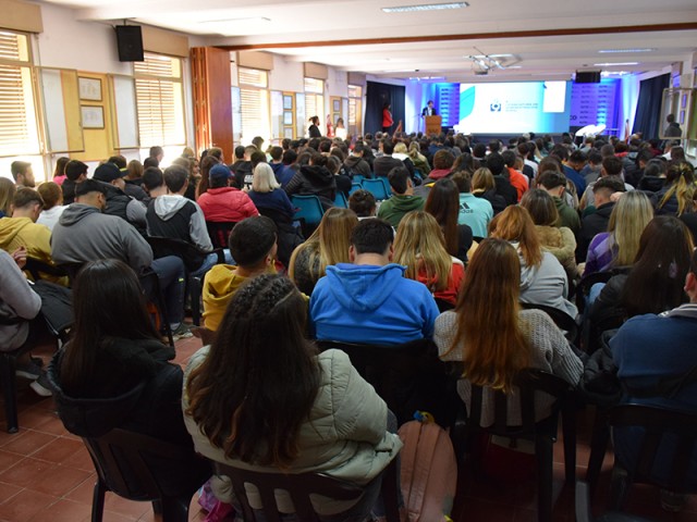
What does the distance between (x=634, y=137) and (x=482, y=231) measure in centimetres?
830

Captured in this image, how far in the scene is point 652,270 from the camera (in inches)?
89.2

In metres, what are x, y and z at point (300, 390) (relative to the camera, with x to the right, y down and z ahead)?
(-0.11, 0.30, 1.29)

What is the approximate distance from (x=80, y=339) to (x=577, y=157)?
5.96 metres

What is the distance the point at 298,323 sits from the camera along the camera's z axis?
1.32m

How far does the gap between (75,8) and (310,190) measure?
14.4ft

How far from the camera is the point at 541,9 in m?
7.48

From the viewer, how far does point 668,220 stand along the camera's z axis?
7.50ft

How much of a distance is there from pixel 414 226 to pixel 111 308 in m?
1.51

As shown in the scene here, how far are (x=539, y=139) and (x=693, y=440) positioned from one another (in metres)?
9.07

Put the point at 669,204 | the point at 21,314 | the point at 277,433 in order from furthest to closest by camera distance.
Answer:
1. the point at 669,204
2. the point at 21,314
3. the point at 277,433

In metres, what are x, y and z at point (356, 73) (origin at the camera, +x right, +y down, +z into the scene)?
(0.26, -6.00, 17.77)

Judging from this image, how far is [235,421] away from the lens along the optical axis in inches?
50.6

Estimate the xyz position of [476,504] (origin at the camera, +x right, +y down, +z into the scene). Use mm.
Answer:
(509, 967, 2211)

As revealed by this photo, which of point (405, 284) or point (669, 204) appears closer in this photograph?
point (405, 284)

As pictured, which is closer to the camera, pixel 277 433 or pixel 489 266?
pixel 277 433

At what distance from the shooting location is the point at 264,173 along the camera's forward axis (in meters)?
4.77

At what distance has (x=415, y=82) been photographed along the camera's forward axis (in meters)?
22.7

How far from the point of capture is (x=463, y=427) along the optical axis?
82.2 inches

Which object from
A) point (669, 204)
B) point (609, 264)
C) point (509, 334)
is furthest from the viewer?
point (669, 204)

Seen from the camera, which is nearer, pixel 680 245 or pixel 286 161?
pixel 680 245

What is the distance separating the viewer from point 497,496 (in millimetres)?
2252

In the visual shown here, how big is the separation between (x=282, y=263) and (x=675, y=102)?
11.8 m
